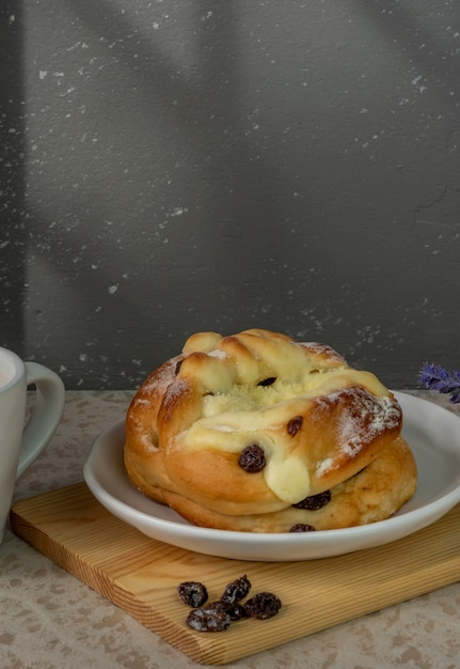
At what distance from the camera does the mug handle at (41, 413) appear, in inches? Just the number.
25.1
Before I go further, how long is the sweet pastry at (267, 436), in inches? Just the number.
4.4
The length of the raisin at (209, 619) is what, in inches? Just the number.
0.6
